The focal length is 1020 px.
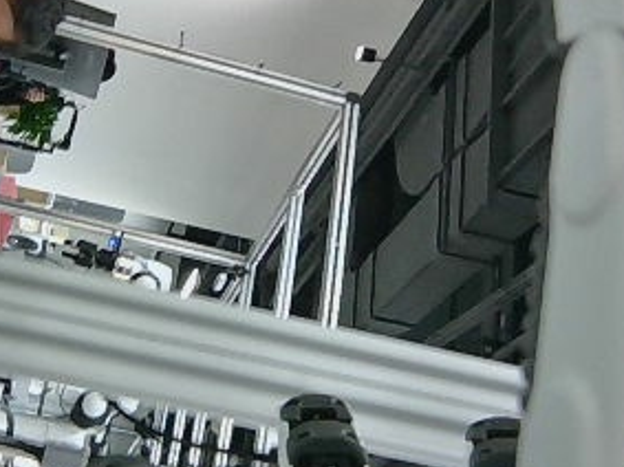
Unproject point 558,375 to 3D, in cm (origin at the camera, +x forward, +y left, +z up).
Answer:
(10.6, -2.5, -1.4)

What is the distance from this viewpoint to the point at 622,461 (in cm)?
9.8

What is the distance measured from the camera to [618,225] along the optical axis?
0.106 metres

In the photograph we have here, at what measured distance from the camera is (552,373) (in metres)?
0.107

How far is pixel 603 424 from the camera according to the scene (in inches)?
3.96

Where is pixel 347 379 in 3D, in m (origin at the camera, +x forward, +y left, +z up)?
(0.573, -0.019, -0.081)

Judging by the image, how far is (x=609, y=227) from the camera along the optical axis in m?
0.107

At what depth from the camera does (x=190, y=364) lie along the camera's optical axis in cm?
55.6

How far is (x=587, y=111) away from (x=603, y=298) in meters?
0.030

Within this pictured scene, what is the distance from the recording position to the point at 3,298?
1.772 ft

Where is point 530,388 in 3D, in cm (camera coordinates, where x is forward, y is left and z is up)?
(11.1, -2.3, -1.7)

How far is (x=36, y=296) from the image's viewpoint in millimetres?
545

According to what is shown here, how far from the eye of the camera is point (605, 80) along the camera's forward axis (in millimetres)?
121
